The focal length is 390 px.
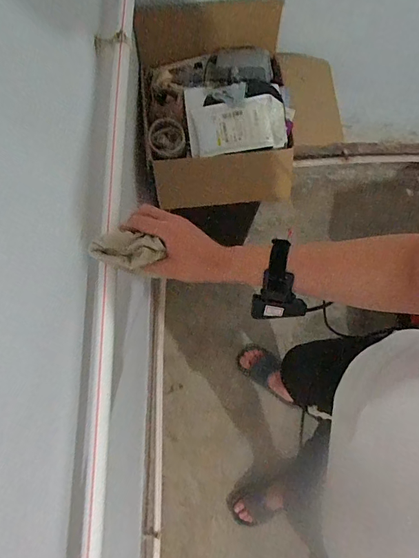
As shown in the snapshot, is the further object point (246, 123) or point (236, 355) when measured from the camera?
point (236, 355)

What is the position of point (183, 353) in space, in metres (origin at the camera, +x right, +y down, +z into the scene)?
(-0.095, 0.272, 1.430)

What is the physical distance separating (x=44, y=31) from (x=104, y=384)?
0.527 metres

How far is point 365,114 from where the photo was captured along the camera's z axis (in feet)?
4.335

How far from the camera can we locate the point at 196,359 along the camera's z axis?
143.3 centimetres

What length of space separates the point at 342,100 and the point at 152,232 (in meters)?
1.081

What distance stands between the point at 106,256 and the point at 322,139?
1.203 m

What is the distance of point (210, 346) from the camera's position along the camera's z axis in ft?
4.756

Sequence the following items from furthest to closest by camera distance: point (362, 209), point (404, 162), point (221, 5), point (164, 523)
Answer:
point (362, 209), point (404, 162), point (164, 523), point (221, 5)

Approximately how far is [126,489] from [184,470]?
0.653ft

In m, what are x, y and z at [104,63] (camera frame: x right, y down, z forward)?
(-0.160, -0.329, 0.592)

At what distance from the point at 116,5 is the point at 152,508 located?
1.328 meters

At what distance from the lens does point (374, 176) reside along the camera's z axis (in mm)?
1567

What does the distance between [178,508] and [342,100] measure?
1.457m

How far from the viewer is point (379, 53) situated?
3.579 ft

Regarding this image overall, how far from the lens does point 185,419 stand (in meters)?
1.366

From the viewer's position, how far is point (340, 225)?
1.779 metres

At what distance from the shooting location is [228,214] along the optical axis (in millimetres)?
1026

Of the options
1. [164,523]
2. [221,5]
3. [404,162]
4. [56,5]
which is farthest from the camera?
[404,162]

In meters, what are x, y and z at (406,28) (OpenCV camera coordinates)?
(0.501, -0.635, 0.986)

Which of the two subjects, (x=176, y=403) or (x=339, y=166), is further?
(x=339, y=166)

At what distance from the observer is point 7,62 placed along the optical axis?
58.8cm

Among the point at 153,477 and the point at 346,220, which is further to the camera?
the point at 346,220
